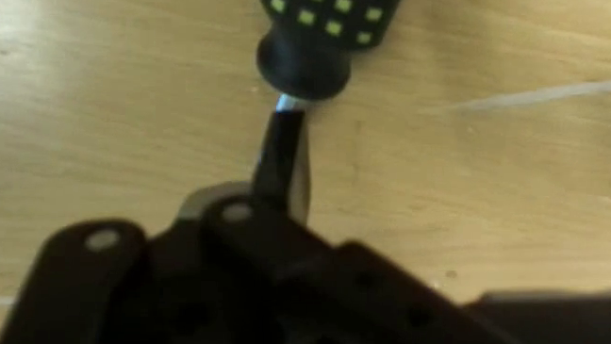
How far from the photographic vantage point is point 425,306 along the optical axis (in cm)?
8.5

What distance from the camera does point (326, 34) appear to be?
15.3 cm

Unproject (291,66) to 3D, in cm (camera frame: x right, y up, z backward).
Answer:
(-0.3, 2.5, -16.5)

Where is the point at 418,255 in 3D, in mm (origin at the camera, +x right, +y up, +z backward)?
(34, -25, -209)

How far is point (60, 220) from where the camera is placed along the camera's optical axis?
22.3 cm

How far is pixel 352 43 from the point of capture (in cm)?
15.5

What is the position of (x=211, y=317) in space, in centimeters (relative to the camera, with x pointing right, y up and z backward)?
(-1.4, -2.2, -11.1)

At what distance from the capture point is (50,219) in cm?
22.4

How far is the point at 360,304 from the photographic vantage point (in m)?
0.087

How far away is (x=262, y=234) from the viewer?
10.8cm

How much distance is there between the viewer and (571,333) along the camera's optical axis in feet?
0.285

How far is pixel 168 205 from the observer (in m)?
0.213
